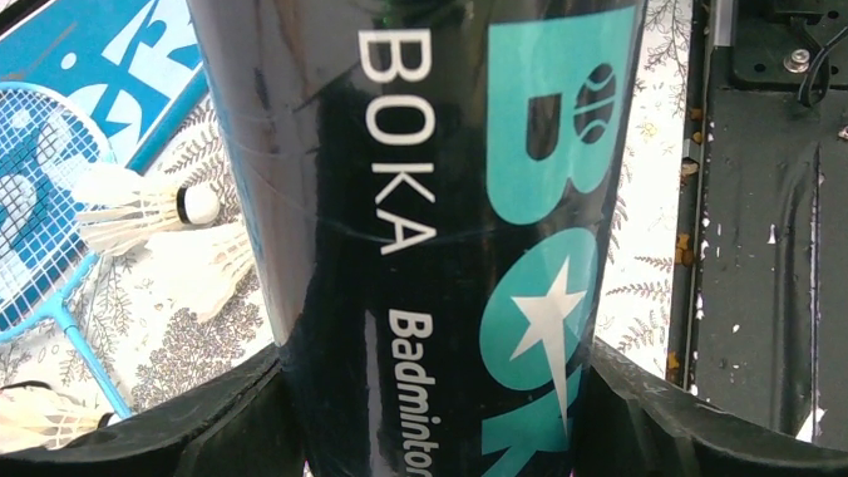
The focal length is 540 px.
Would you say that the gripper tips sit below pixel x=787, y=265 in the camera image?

Yes

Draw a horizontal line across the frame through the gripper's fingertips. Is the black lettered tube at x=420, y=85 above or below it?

Above

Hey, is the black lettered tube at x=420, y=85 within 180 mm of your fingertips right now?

Yes

